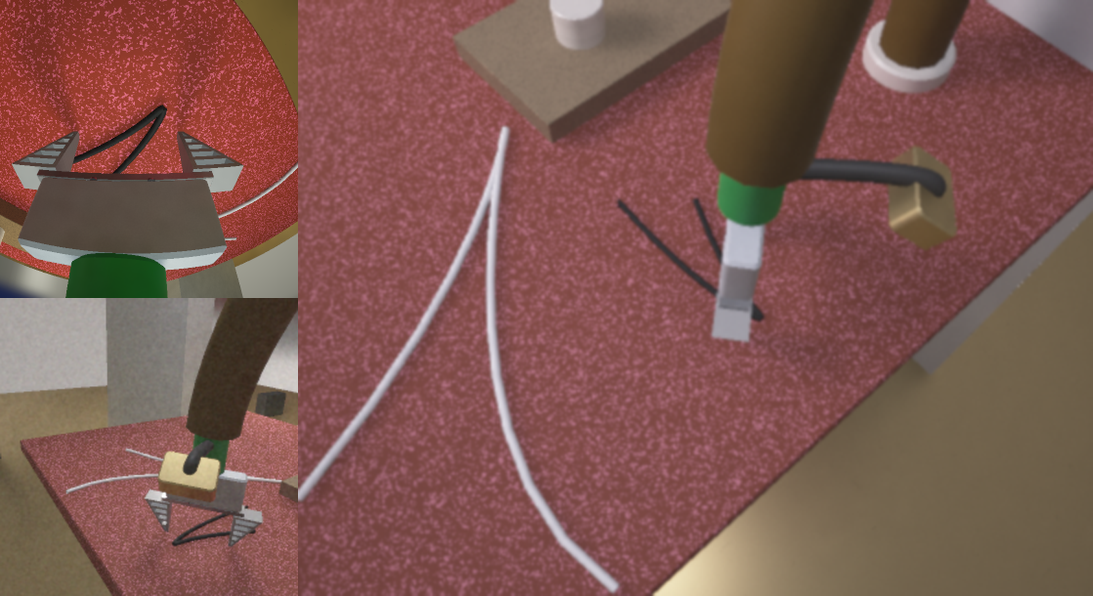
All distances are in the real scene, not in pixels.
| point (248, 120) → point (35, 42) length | 0.197 m |
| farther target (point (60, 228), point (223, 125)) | point (223, 125) |
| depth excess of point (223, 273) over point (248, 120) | 1.068 m |
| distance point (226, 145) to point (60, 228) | 0.166 m |
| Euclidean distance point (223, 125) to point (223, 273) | 1.560 m |
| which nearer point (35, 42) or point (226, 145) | point (35, 42) |
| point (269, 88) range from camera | 0.148 m |
